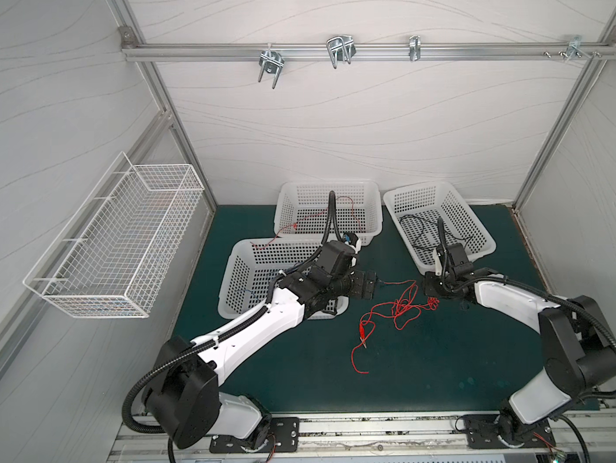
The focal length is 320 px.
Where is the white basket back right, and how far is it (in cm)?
(415, 210), 121.3 cm
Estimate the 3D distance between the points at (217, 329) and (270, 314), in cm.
8.0
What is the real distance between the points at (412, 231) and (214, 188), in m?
0.76
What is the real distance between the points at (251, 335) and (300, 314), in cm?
9.6
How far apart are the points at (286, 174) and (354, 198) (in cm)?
26.8
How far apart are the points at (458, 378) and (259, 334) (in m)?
0.59
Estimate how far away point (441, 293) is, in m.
0.83
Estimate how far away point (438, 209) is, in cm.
122.9
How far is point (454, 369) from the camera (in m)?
0.86
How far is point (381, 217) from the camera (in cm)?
107.1
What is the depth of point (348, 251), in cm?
65.5
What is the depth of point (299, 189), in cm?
119.6
